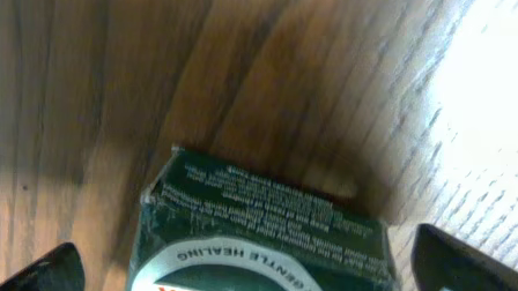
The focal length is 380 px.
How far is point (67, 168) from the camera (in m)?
0.12
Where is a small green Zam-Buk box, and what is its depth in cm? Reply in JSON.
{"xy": [261, 266], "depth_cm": 8.6}
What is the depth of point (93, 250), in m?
0.13
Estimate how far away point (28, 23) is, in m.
0.10
